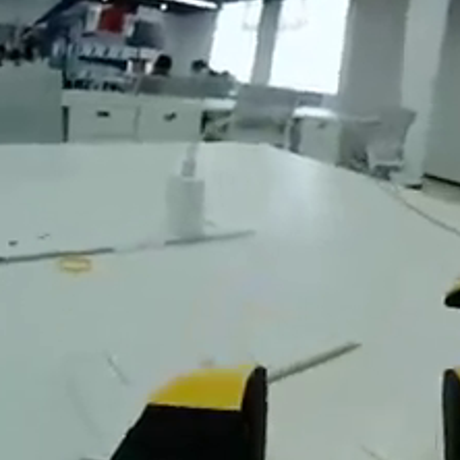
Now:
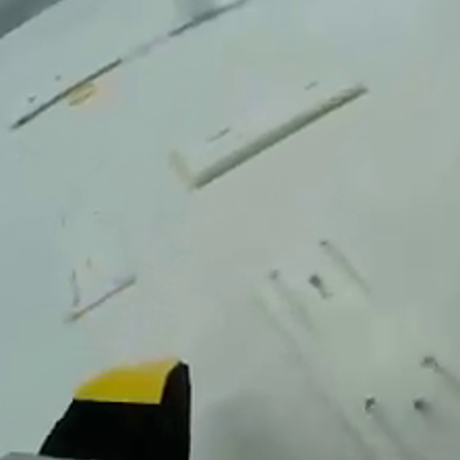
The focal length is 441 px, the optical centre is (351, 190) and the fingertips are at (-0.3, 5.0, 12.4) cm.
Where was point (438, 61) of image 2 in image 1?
[414, 338]
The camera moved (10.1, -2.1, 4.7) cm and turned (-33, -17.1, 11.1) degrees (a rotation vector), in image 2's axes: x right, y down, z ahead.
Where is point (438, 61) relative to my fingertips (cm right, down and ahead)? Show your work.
Match in image 1: (414, 338)
Lens distortion: small
With the camera's turn undone = (414, 338) rotated by (33, 17.1, -11.1) degrees = (564, 47)
Disparity in x = 564 - 438 = 126 px
Pixels from centre = 564 - 351 = 213 px
Depth = (focal length * move right - pixels from centre * move ahead) / disparity = (441 * 10.1 - 213 * 4.7) / 126 = (4454.1 - 1001.1) / 126 = 3453 / 126 = 27.4 cm
Right of the camera ≈ 5.7 cm
Down from the camera ≈ -8.4 cm
Offset = (right, down, depth) - fingertips = (5.7, -8.4, 27.4) - (-0.3, 5.0, 12.4) = (6.0, -13.4, 15.0) cm
Is that point where the fingertips would close? no
